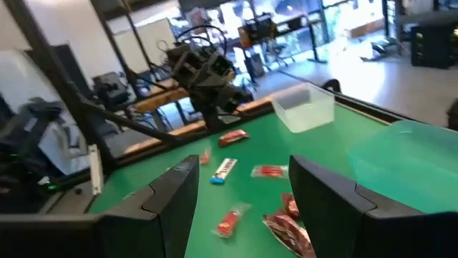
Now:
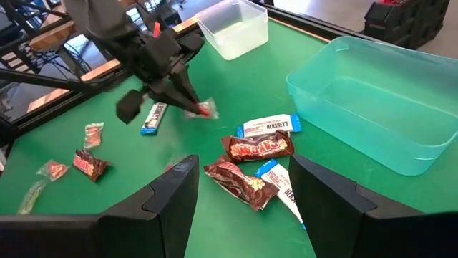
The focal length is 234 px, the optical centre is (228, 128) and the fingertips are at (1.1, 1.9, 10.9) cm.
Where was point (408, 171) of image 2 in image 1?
out of view
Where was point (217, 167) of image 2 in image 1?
[275, 216]
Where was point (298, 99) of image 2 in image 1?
[357, 169]
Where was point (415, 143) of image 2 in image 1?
out of view
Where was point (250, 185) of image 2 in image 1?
[305, 236]
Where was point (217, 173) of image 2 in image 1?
[274, 222]
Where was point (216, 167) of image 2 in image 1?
[274, 216]
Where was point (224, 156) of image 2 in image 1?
[282, 210]
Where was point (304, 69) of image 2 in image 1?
[365, 144]
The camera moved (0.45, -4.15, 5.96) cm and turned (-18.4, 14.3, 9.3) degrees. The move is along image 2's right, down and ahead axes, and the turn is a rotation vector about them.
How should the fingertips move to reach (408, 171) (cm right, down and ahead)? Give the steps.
Match in image 1: out of view, so can't triangulate
Depth: about 24.0 cm
Right of the camera: about 18.8 cm
Down from the camera: about 4.5 cm
From the fingertips = (right, down, depth) - fingertips = (18.8, 4.5, 24.0) - (1.1, 1.9, 10.9) = (17.7, 2.6, 13.1) cm
Between the fingers? no
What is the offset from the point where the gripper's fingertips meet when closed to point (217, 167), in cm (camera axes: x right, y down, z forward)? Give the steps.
Match in image 1: (275, 216)
Lens distortion: small
Without the rotation = (275, 216) rotated by (18.4, -14.3, -9.3) degrees = (221, 133)
Disparity in y = 133 - 167 = -34 px
Pixels from centre = 133 - 128 = 5 px
Depth = (focal length * move down - pixels from centre * move ahead) / disparity = (234 * (-4.15) - 5 * 5.96) / (-34) = (-971.1 - 29.8) / (-34) = -1000.9 / (-34) = 29.4 cm
Right of the camera = (x - centre x) * depth / focal length = (217 - 228) * 29.4 / 234 = -1.4 cm
Down from the camera = (y - centre y) * depth / focal length = (167 - 128) * 29.4 / 234 = 4.9 cm
From the fingertips = (right, down, depth) - fingertips = (-1.4, 4.9, 29.4) - (1.1, 1.9, 10.9) = (-2.5, 3.0, 18.5) cm
Between the fingers? no
